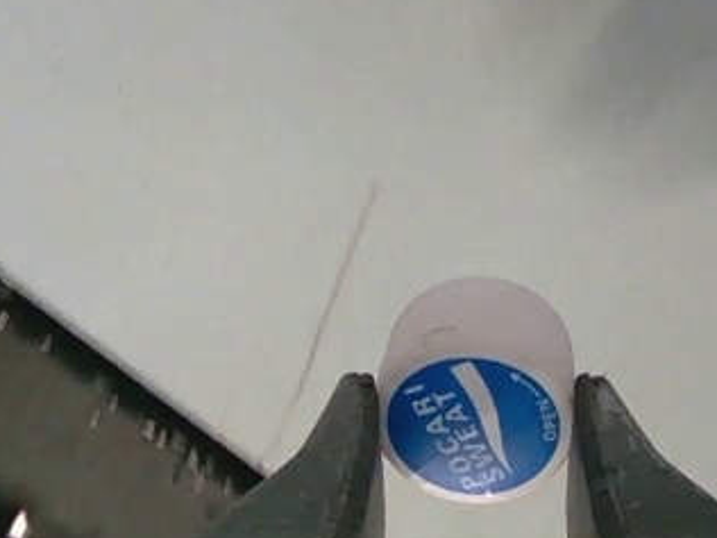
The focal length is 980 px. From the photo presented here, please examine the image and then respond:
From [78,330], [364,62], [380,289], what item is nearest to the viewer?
[364,62]

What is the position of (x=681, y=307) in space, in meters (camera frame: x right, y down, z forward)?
(0.061, 0.007, 0.178)

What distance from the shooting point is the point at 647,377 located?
187 millimetres

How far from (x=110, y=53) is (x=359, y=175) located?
1.97 inches

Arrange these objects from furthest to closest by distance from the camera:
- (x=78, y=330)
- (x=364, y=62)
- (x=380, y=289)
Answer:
(x=78, y=330), (x=380, y=289), (x=364, y=62)

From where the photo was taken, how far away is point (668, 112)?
163 millimetres

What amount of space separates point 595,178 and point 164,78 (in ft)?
0.263

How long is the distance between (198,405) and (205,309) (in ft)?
0.081

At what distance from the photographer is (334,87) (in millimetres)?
176

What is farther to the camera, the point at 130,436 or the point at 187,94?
the point at 130,436

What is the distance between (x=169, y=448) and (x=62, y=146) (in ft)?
0.234

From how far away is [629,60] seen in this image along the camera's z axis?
0.526ft

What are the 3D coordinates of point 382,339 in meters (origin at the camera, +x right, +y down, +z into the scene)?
(0.005, 0.014, 0.198)

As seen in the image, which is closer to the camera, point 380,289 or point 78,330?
point 380,289

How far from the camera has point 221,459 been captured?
8.87 inches

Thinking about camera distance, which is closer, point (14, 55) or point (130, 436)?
point (14, 55)

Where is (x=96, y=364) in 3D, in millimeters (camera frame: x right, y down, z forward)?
(-56, 21, 221)

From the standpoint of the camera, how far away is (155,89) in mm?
186

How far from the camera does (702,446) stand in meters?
0.192

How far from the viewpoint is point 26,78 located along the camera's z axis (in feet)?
0.628

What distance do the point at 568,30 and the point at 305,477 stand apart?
0.305 feet

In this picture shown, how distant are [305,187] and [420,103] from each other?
0.029 meters

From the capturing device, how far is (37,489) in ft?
0.782
